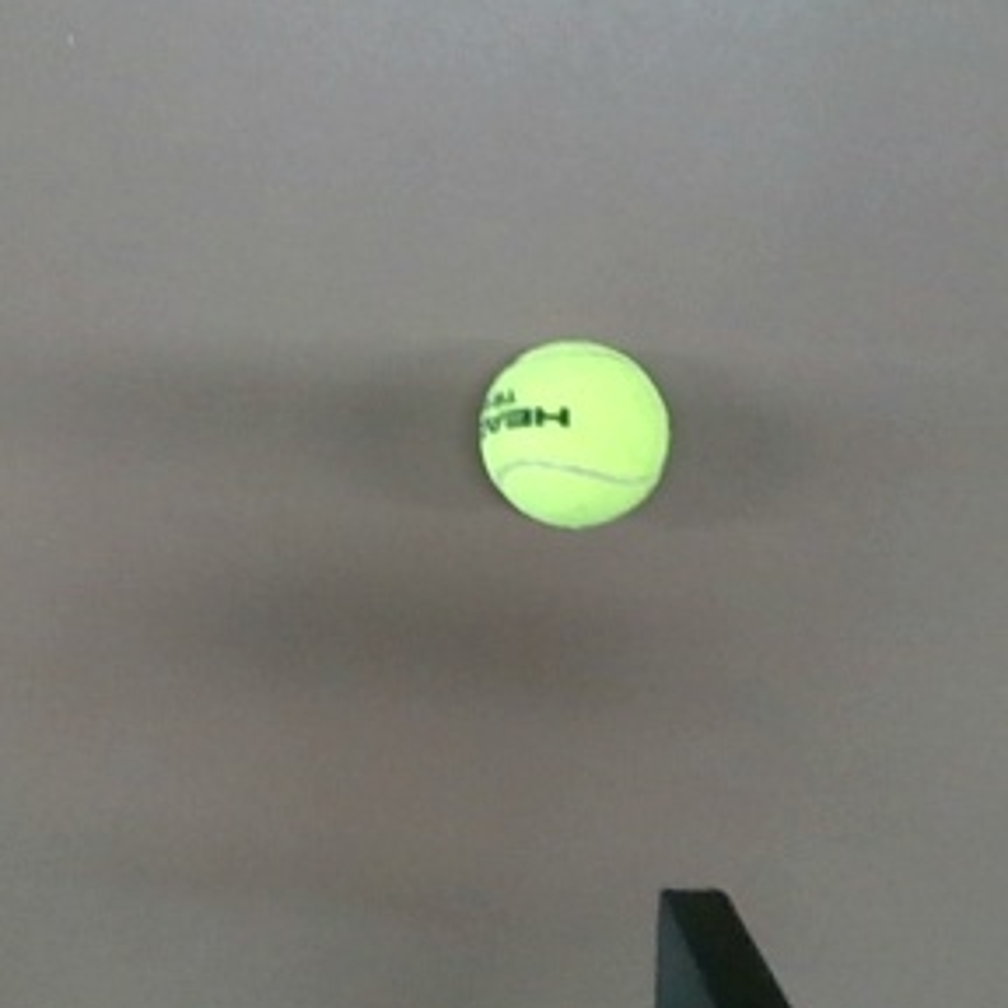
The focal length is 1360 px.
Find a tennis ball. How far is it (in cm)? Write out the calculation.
Location: (572, 435)
Endpoints: (481, 434), (666, 434)
Apparent span = 666 - 481 = 185 px
Real span ~ 6.3 cm
Depth = focal length * real span / apparent span = 1360 * 6.3 / 185 = 46.3 cm
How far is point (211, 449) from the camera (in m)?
0.526
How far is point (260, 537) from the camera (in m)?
0.531
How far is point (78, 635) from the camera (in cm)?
54.7
